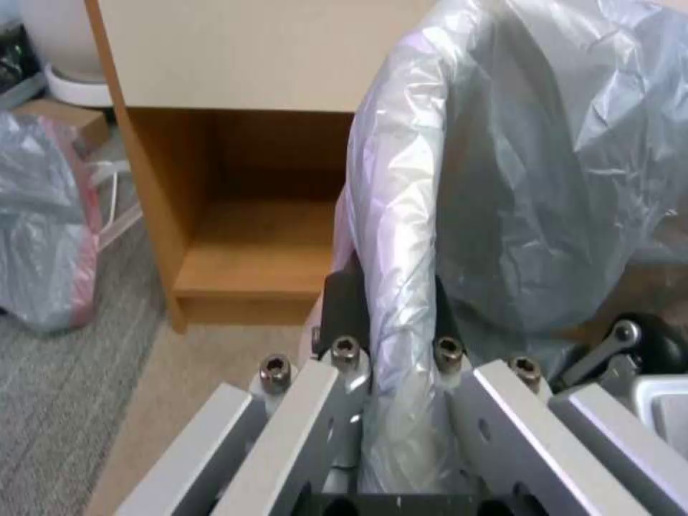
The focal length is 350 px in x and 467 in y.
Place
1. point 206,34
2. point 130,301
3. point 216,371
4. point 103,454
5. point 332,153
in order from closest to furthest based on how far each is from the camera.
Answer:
point 206,34
point 103,454
point 216,371
point 130,301
point 332,153

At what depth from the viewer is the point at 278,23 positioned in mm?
349

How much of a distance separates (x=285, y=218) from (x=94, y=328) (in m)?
0.34

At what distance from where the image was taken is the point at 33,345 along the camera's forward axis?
530 mm

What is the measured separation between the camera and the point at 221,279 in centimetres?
53.8

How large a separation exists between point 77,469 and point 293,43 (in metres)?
0.46

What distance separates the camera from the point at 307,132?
0.72 meters

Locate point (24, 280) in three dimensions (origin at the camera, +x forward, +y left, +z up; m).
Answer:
(0.515, 0.474, -0.023)

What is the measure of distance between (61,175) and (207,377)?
354 mm

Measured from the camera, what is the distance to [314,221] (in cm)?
63.9

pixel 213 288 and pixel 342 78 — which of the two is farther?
pixel 213 288

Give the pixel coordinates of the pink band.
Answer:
(344, 221)

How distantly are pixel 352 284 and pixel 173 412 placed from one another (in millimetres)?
450

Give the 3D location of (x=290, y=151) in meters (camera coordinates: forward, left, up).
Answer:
(0.734, 0.111, 0.170)

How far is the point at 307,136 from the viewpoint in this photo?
720mm

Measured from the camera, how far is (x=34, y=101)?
3.079 ft

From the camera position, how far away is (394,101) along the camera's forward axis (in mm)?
107

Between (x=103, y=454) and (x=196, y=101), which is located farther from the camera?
(x=103, y=454)
